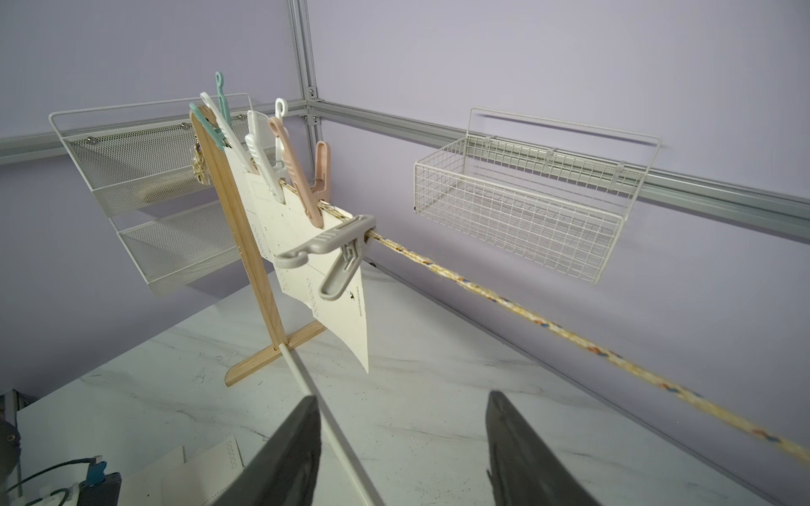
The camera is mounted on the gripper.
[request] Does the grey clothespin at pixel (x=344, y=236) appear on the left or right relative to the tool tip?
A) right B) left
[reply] B)
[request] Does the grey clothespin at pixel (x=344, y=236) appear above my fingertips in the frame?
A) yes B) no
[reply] A)
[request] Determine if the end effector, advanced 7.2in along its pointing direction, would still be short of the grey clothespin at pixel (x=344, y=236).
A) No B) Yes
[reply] A)
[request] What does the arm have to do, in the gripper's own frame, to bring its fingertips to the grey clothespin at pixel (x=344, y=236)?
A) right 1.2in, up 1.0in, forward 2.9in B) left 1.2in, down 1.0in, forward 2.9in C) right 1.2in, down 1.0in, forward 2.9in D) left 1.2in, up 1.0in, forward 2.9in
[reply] D)
